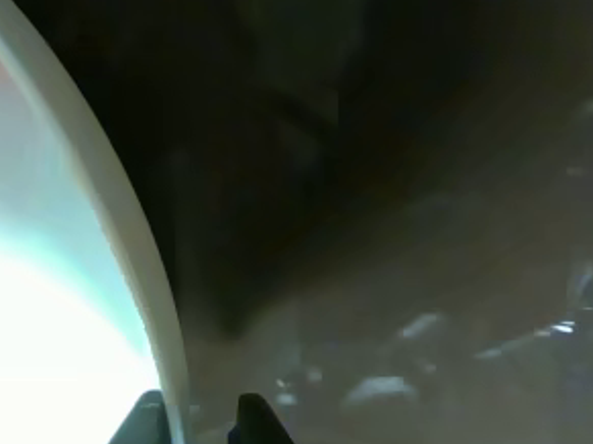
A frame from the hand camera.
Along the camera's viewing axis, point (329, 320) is 10 centimeters out.
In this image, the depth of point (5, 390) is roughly 12 centimeters.
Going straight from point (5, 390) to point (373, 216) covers 8 centimeters.
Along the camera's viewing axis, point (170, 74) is 9 centimeters out.
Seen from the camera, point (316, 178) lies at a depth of 9 centimeters.
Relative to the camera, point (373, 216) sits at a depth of 9 centimeters.
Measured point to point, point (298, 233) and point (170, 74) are 3 centimeters apart.
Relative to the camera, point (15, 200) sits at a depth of 10 centimeters.
